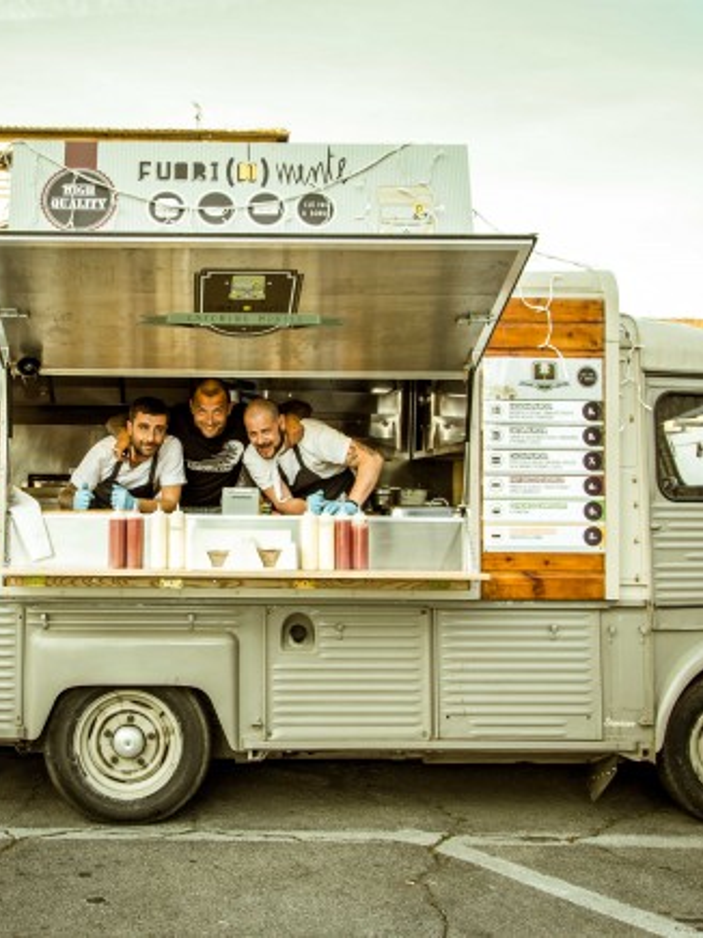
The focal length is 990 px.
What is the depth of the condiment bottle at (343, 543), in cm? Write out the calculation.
Opposite edges: (343, 517), (343, 570)
True span ≈ 25.9 cm
Apparent span = 570 − 517 = 53 px
Distance from the camera = focal length × true span ÷ apparent span = 990 × 25.9 ÷ 53 = 483.8 cm
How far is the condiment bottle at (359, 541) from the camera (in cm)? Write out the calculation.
Opposite edges: (360, 512), (360, 570)
True span ≈ 28.7 cm
Apparent span = 570 − 512 = 58 px
Distance from the camera = focal length × true span ÷ apparent span = 990 × 28.7 ÷ 58 = 489.9 cm
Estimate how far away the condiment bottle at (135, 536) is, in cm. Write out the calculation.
Opposite edges: (135, 511), (135, 569)
True span ≈ 28.7 cm
Apparent span = 569 − 511 = 58 px
Distance from the camera = focal length × true span ÷ apparent span = 990 × 28.7 ÷ 58 = 489.9 cm
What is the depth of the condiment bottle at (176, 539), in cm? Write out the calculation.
Opposite edges: (177, 510), (176, 570)
True span ≈ 29.4 cm
Apparent span = √((177 − 176)² + (570 − 510)²) = 60 px
Distance from the camera = focal length × true span ÷ apparent span = 990 × 29.4 ÷ 60 = 485.1 cm
